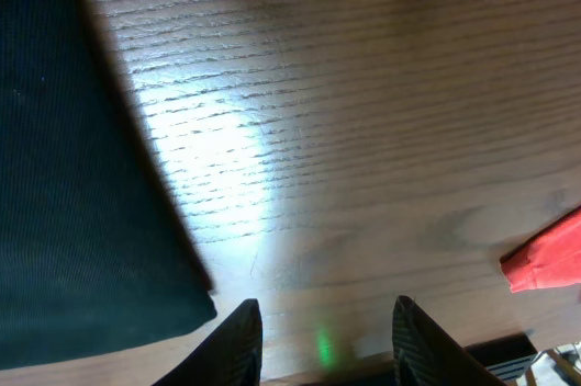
Which way, and how far, should the hand shift sideways to be centered on the dark fabric @ (90,284)? In inches, please. Number only. Positive means right. -4.6
i need the depth for the dark fabric @ (90,284)
In inches, please. Number only. 6.9
